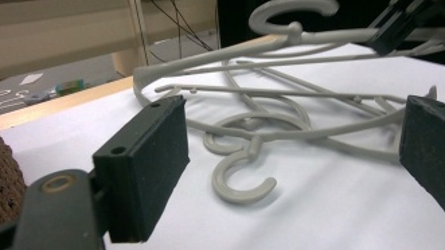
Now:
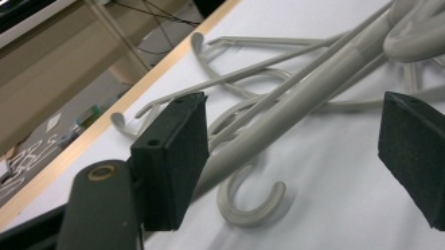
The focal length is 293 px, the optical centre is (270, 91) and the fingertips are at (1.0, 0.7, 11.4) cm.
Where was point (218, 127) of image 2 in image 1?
[228, 122]
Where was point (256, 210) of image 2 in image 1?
[245, 191]
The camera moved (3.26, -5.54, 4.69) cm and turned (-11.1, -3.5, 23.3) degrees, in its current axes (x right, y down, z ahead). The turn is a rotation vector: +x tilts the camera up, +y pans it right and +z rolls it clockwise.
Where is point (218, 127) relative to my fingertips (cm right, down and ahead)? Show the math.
Match in image 1: (228, 122)
Lens distortion: small
Without the rotation = (228, 122) rotated by (11.1, 3.5, -23.3) degrees = (250, 77)
Parallax in y = 77 - 127 = -50 px
Pixels from centre = 77 - 91 = -14 px
Depth = (focal length · move down - pixels from centre · move ahead) / parallax = (293 · (-5.54) - (-14) · 4.69) / (-50) = (-1623.22 - (-65.66)) / (-50) = -1557.56 / (-50) = 31.2 cm
Right of the camera = (x - centre x) · depth / focal length = (218 - 270) · 31.2 / 293 = -5.5 cm
Down from the camera = (y - centre y) · depth / focal length = (127 - 91) · 31.2 / 293 = 3.8 cm
From the fingertips = (right, down, depth) - fingertips = (-5.5, 3.8, 31.2) - (1.0, 0.7, 11.4) = (-6.5, 3.1, 19.8) cm
Between the fingers? no
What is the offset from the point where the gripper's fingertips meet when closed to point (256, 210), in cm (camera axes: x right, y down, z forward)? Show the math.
Match in image 1: (245, 191)
Lens distortion: small
Without the rotation = (245, 191) rotated by (11.1, 3.5, -23.3) degrees = (292, 130)
Parallax in y = 130 - 210 = -80 px
Pixels from centre = 130 - 91 = 39 px
Depth = (focal length · move down - pixels from centre · move ahead) / parallax = (293 · (-5.54) - 39 · 4.69) / (-80) = (-1623.22 - 182.91) / (-80) = -1806.13 / (-80) = 22.6 cm
Right of the camera = (x - centre x) · depth / focal length = (256 - 270) · 22.6 / 293 = -1.1 cm
Down from the camera = (y - centre y) · depth / focal length = (210 - 91) · 22.6 / 293 = 9.2 cm
From the fingertips = (right, down, depth) - fingertips = (-1.1, 9.2, 22.6) - (1.0, 0.7, 11.4) = (-2.1, 8.5, 11.2) cm
Between the fingers? no
